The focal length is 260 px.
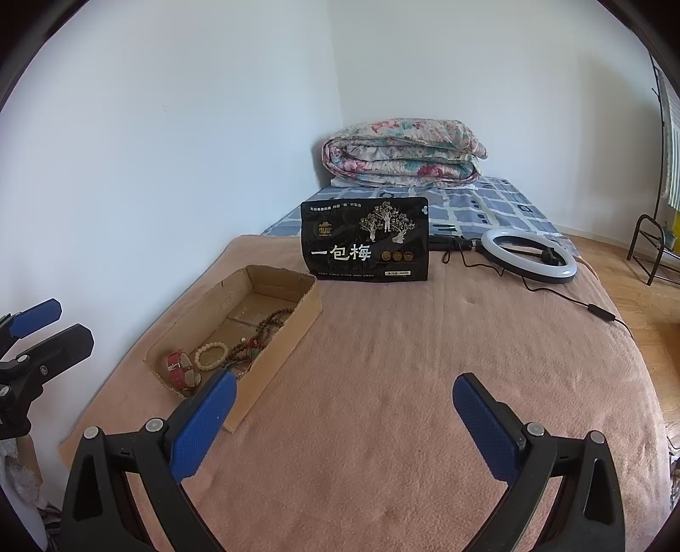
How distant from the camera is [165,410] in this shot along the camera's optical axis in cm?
28.7

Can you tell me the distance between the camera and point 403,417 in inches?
10.43

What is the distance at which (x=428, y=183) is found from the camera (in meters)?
1.056

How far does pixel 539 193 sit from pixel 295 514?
1.891 metres

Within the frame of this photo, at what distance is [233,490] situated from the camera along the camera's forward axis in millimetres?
204

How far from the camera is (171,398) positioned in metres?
0.304

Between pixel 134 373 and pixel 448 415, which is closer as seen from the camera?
pixel 448 415

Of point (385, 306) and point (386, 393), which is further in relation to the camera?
point (385, 306)

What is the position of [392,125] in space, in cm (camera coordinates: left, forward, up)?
(-22.0, 94.8, 73.3)

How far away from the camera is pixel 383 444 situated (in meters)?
0.242

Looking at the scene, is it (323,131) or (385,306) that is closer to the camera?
(385,306)

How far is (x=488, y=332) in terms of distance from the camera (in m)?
0.345

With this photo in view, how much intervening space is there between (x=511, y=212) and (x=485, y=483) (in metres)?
0.919

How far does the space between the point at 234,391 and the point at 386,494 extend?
0.647 ft

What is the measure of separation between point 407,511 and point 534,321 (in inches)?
13.64

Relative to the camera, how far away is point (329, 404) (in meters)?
0.291

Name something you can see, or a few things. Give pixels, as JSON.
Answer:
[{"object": "ring light", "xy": [529, 254]}]

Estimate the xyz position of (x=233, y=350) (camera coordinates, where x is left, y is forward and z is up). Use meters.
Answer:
(0.164, 0.368, -0.084)
